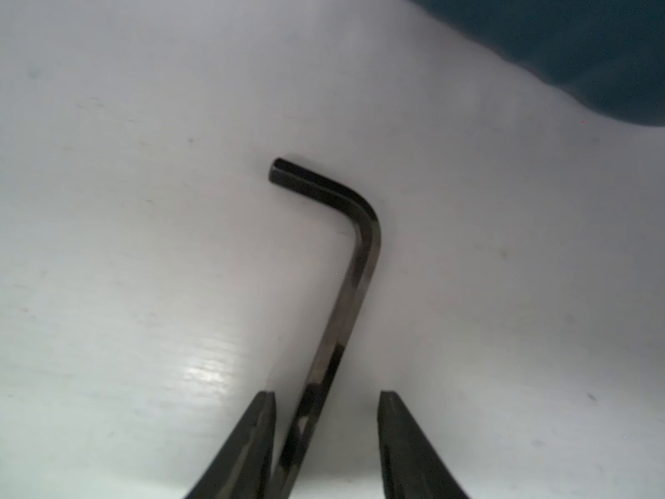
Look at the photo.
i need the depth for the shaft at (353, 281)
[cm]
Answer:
about 9 cm
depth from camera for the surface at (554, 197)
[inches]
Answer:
about 4 in
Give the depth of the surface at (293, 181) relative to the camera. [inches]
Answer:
about 4 in
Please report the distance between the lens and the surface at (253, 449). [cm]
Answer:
about 7 cm
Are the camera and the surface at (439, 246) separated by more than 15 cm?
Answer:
no
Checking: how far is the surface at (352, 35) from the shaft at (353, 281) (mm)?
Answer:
about 76 mm
